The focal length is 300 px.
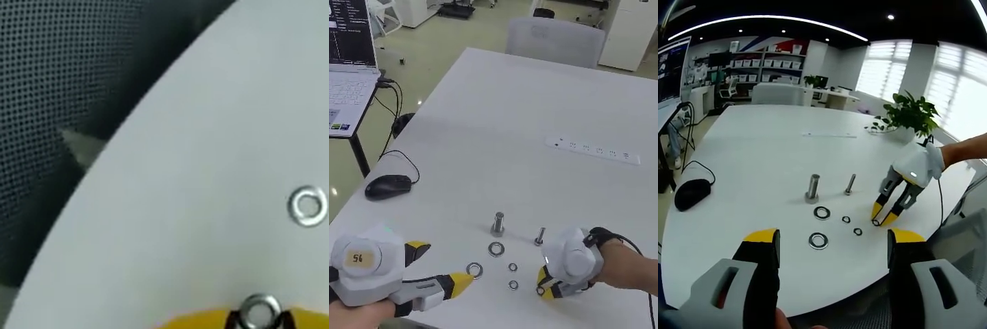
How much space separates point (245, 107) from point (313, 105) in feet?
0.128

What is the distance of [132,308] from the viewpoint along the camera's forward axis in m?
0.131

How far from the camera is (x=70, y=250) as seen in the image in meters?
0.152

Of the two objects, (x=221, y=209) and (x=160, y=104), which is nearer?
(x=221, y=209)

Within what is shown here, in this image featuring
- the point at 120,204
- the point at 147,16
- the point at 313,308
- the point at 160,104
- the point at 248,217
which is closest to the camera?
the point at 313,308

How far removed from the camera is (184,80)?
181 mm

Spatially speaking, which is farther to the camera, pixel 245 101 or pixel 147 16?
pixel 147 16

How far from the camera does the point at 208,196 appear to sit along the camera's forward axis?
14.5cm

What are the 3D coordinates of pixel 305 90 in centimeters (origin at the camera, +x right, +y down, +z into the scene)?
(7.9, -4.4, 15.7)

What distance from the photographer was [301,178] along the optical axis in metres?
0.136

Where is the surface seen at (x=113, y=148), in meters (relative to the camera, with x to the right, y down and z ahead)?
(-0.030, -0.009, 0.172)

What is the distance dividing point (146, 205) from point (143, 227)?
1.1 centimetres

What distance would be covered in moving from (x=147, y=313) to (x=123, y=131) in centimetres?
10.0

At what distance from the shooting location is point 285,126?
0.494 ft

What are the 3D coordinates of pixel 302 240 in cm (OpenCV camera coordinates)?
(6.2, 3.5, 12.3)

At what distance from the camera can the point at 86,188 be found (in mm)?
165

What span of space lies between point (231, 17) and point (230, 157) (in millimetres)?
116

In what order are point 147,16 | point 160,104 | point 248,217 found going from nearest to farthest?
point 248,217 < point 160,104 < point 147,16

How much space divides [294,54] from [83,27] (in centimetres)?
14.0

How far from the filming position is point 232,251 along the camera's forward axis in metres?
0.130

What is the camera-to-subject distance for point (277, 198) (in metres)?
0.135

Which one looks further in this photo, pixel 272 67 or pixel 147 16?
pixel 147 16

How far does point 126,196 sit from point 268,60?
118 mm
